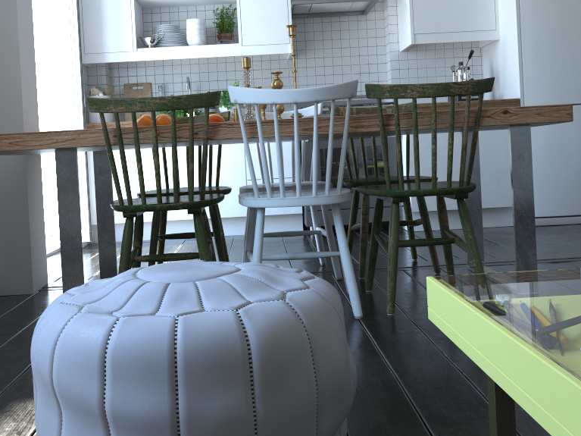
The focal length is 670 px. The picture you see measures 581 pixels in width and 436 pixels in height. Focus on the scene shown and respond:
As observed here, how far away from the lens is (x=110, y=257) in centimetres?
312

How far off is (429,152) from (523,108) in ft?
7.10

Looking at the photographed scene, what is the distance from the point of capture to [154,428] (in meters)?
1.02

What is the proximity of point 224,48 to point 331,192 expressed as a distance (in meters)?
2.76

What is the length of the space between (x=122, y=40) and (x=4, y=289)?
93.9 inches

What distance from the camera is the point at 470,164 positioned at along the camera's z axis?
244 cm

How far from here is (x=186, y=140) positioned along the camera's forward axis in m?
2.35

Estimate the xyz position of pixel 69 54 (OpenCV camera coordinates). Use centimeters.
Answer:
(-434, -321, 1273)

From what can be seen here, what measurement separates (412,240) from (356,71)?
2977 millimetres

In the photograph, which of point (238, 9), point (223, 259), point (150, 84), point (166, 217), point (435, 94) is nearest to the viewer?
point (435, 94)

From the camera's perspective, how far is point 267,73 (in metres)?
5.28

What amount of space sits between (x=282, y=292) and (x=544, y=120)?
1.61 metres

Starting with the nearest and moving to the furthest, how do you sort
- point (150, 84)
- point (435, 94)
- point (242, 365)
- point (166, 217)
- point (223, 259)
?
point (242, 365)
point (435, 94)
point (223, 259)
point (166, 217)
point (150, 84)

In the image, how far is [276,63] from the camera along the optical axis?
527 cm

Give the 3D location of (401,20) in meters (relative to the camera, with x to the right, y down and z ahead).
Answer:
(0.85, -1.52, 5.06)

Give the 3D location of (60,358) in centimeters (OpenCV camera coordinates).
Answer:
(-37, 22, 108)

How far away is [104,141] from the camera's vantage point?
2.34 m

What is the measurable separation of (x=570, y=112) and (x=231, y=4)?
11.2ft

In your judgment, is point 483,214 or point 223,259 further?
point 483,214

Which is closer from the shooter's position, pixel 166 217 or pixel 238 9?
pixel 166 217

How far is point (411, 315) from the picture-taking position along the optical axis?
7.94 feet

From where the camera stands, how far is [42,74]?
1319 centimetres
